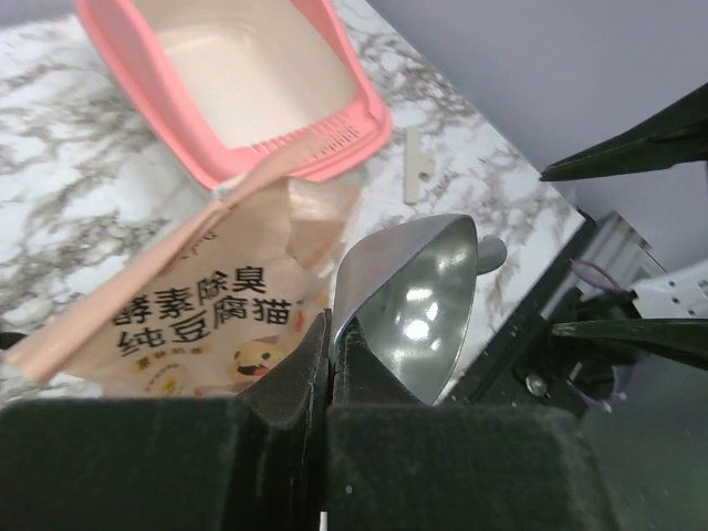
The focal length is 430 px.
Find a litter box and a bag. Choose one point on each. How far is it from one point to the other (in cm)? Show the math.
Litter box: at (229, 77), depth: about 61.8 cm
Bag: at (205, 312), depth: about 29.6 cm
Difference in the image plane: about 31.5 cm
Depth difference = 61.8 - 29.6 = 32.2 cm
Total distance = sqrt(difference in the image plane^2 + depth difference^2) = sqrt(31.5^2 + 32.2^2) = 45.0 cm
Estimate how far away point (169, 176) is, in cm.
52.8
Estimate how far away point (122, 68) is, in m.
0.47
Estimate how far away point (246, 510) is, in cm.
4.3
